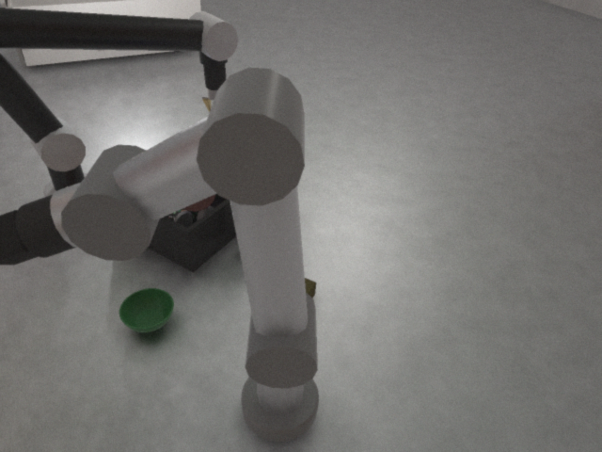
Which is the far one, the bowl at (147,310) or the surface at (93,121)?
(A) the surface at (93,121)
(B) the bowl at (147,310)
A
How far is it from the surface at (99,7) over to the bowl at (147,310)?
(A) 1.422 metres
(B) 2.067 metres
(C) 3.004 metres
(D) 4.366 metres
A
Is the surface at (49,169) or is the surface at (165,297) the farther one from the camera?
(A) the surface at (49,169)
(B) the surface at (165,297)
A
How far does the surface at (308,425) lie from the point of view of this shot?
(A) 1.883 metres
(B) 0.773 metres
(C) 1.207 metres
B
